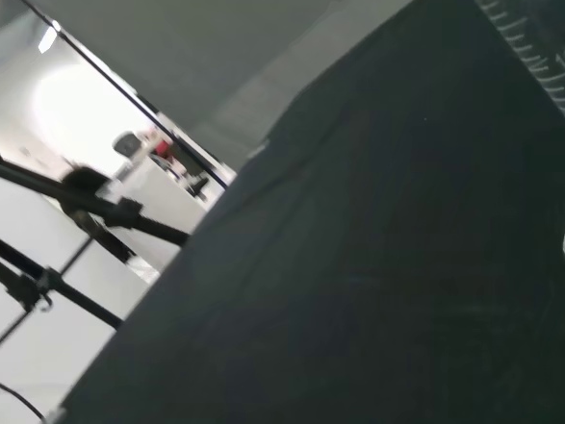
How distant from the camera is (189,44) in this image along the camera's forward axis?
2.004 metres

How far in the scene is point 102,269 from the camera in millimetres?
2650

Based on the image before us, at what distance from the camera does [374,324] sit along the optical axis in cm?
24.8

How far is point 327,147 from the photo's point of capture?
0.523 meters

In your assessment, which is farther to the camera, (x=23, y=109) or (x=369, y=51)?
(x=23, y=109)

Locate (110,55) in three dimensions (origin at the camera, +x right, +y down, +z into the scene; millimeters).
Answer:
(-609, -556, 2111)

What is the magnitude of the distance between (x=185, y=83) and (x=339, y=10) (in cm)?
61.5

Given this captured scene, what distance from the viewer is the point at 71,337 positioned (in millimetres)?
2310

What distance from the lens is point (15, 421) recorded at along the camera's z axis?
197.5cm

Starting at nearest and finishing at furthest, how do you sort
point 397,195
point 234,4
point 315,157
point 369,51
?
1. point 397,195
2. point 315,157
3. point 369,51
4. point 234,4

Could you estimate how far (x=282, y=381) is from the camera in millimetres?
273

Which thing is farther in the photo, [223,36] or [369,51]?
[223,36]

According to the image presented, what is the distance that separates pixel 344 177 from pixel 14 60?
7578mm

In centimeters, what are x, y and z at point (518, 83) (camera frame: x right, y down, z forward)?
(12.7, -7.0, 31.9)

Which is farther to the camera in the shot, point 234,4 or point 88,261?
point 88,261

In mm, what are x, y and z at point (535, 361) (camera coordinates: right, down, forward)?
(73, 43, 169)

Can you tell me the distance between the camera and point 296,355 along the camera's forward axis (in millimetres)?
280

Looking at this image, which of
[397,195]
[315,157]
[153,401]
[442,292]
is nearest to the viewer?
[442,292]

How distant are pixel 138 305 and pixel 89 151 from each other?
22.799ft

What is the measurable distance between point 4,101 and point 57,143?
72.9 cm

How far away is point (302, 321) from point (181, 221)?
245.1 centimetres

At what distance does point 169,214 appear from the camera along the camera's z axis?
2681 millimetres

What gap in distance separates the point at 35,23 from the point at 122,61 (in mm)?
5960
